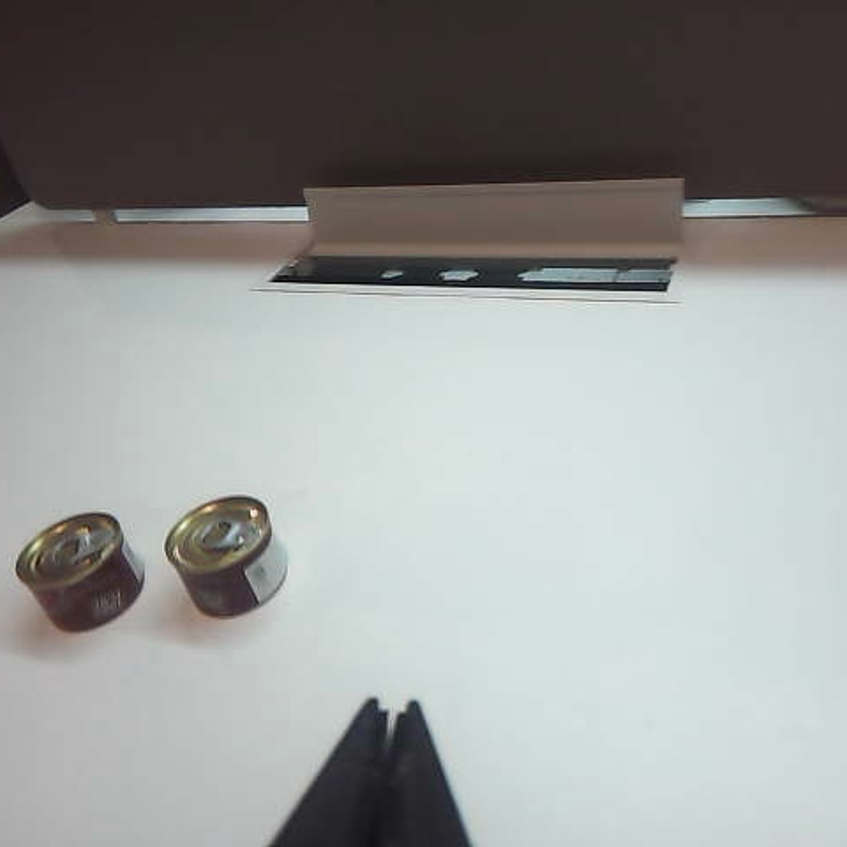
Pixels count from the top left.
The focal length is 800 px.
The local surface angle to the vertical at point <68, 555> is 89 degrees.
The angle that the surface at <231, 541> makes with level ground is 1 degree.
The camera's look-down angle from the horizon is 35 degrees.
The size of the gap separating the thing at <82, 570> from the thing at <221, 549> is 0.9 inches.
